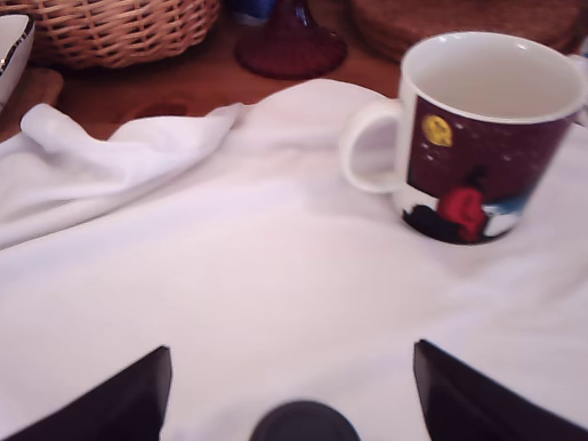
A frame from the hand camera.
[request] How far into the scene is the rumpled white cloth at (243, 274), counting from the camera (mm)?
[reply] About 249 millimetres from the camera.
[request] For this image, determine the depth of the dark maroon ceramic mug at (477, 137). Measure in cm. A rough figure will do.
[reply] It's about 23 centimetres away.
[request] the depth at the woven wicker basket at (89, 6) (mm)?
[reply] Depth: 346 millimetres.
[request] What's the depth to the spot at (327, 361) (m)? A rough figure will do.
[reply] Depth: 0.21 metres.
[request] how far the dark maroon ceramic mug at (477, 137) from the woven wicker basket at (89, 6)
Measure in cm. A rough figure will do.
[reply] Roughly 27 centimetres.
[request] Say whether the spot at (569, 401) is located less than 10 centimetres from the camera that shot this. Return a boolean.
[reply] False
